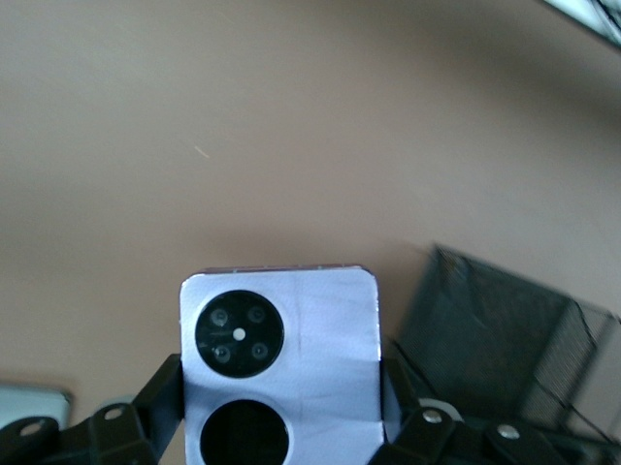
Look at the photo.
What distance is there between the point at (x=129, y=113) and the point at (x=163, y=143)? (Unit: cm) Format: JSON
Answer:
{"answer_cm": 4.2}
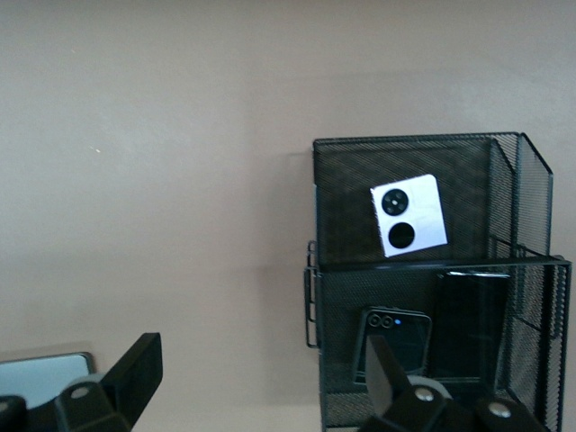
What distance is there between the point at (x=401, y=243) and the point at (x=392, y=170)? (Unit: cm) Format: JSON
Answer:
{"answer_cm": 11.8}
